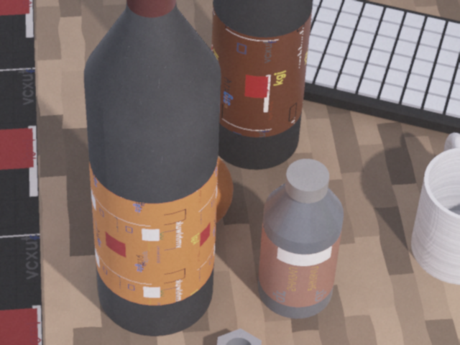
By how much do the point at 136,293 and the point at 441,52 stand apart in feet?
1.27

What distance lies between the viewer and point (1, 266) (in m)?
2.06

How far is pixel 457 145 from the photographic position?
1.09 metres

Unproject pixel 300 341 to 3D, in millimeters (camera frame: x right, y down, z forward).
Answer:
(52, 126, 1045)

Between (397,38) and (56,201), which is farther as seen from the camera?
(397,38)

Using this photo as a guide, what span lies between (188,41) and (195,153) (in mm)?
80

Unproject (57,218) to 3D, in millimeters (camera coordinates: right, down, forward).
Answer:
(-138, 36, 1114)

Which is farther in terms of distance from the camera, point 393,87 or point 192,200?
point 393,87

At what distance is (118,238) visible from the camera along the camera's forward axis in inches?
37.98

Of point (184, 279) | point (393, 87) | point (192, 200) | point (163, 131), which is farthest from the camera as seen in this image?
point (393, 87)

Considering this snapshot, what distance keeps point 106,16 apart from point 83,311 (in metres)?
0.33

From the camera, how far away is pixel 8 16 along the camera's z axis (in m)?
2.41

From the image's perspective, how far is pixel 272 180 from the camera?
114.7 cm

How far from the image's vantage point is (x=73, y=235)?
110.3 centimetres

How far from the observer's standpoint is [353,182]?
45.22 inches

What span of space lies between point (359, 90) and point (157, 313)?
29.4cm

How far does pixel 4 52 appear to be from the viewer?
2356 mm
